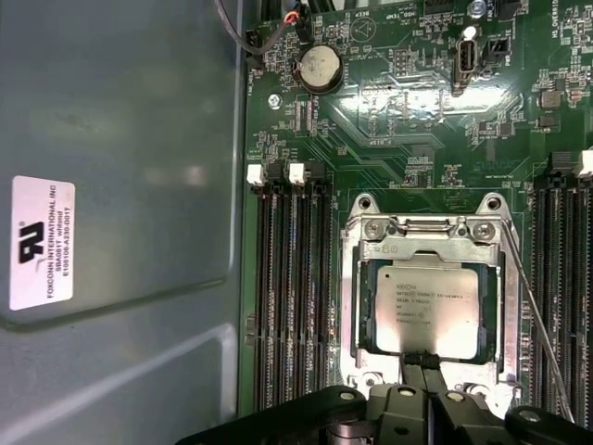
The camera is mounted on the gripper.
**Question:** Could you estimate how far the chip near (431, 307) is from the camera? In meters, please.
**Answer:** 0.158 m

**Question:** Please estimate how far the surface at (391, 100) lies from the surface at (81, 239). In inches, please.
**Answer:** 5.6 in

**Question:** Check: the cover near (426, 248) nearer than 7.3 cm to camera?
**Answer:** no

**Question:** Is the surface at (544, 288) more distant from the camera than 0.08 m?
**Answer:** yes

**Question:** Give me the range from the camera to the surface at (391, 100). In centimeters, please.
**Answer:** 17.2 cm

